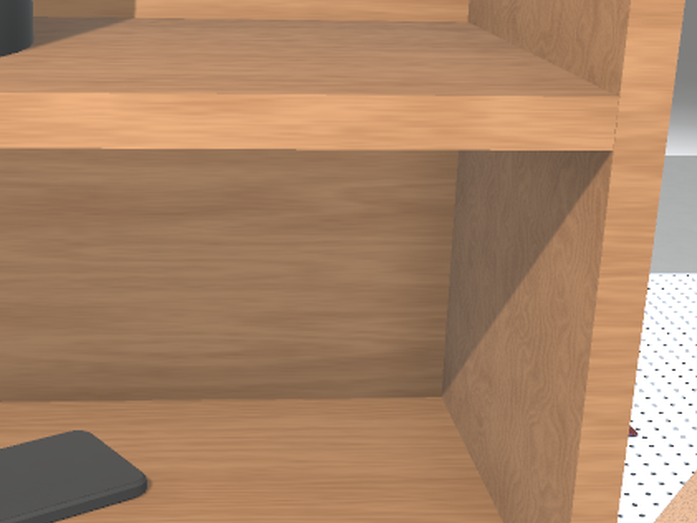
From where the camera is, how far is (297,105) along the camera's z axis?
1.269ft

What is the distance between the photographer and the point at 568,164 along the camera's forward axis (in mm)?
450

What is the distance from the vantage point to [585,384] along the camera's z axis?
1.406ft

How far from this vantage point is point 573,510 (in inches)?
17.38

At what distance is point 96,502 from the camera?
0.529m

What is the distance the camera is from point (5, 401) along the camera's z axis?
2.106 feet

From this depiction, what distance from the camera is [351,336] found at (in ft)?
2.151

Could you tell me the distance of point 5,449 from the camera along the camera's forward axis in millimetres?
568

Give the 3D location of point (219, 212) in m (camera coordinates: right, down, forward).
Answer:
(-0.067, -0.025, 0.627)

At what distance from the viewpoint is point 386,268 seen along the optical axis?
64.7cm
